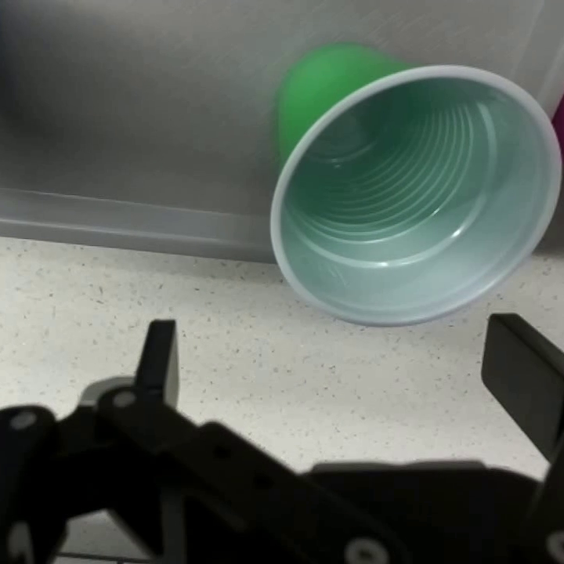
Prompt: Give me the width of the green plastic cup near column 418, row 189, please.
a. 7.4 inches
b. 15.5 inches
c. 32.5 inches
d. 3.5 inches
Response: d.

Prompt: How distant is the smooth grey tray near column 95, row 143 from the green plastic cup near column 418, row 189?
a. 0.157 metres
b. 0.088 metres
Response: a.

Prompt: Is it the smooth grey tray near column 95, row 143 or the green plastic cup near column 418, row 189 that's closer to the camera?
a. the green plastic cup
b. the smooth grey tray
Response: a.

